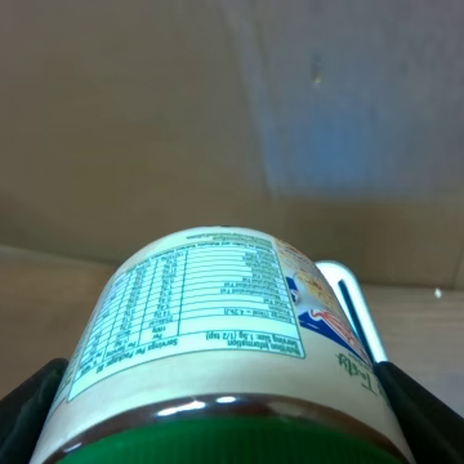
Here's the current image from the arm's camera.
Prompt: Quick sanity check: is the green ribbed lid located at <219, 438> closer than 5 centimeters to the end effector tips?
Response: Yes

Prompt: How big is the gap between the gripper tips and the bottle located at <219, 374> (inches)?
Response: 1.3

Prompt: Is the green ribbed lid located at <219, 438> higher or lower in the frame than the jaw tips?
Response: Lower

